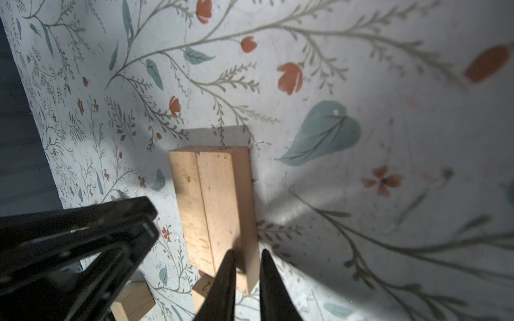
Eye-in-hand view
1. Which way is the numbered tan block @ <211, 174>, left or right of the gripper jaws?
Left
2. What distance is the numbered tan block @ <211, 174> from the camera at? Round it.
4 inches
